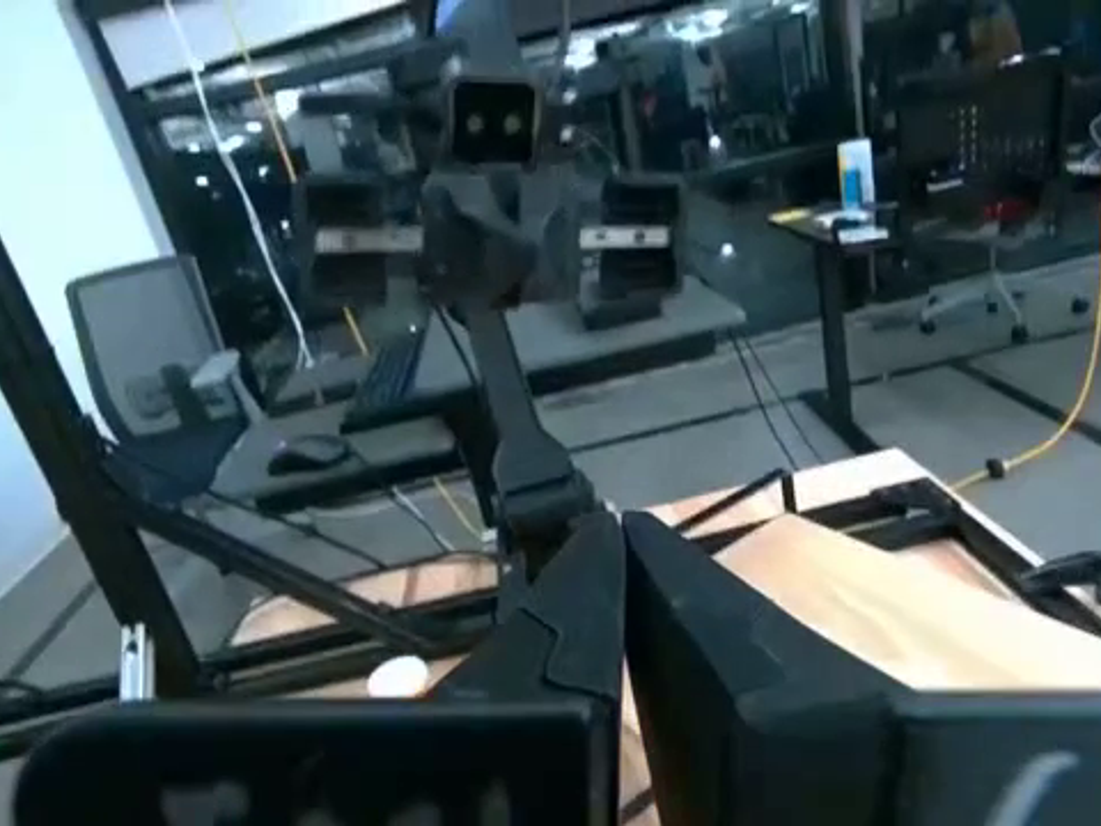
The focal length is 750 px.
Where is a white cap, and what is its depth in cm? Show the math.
Position in the image: (397, 678)
Endpoints: (370, 678), (427, 678)
Size in pixels = 427 − 370 = 57 px
Actual size ≈ 4.4 cm
Depth = focal length × actual size / size in pixels = 750 × 4.4 / 57 = 57.9 cm
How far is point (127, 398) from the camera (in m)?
2.487
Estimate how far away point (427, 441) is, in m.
1.038
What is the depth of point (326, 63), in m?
3.265
